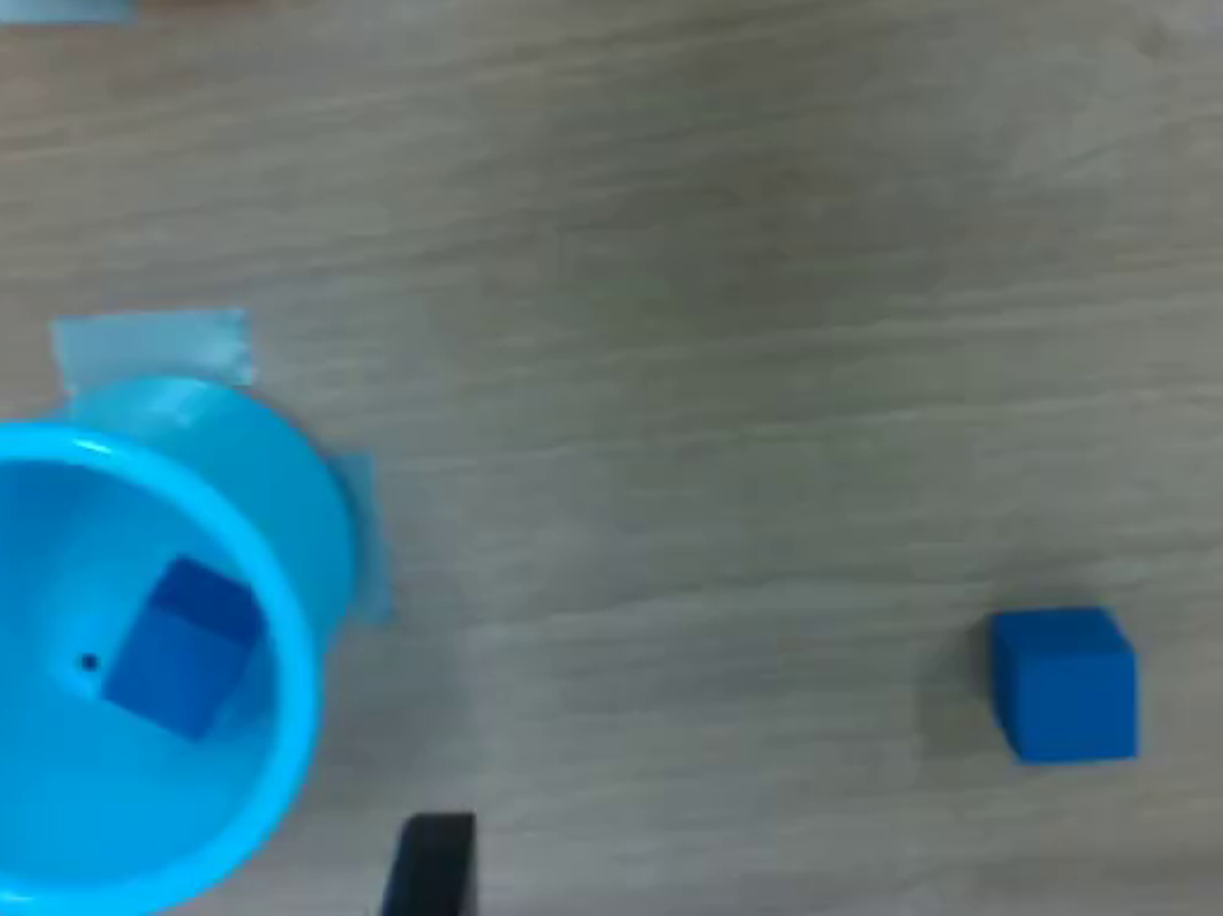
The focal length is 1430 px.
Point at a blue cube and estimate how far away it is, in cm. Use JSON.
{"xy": [1062, 663], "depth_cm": 30.7}
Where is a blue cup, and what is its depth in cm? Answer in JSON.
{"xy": [12, 553], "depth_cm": 32.5}
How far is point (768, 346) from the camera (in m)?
0.321
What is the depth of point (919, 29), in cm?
30.5
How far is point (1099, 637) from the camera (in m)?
0.316
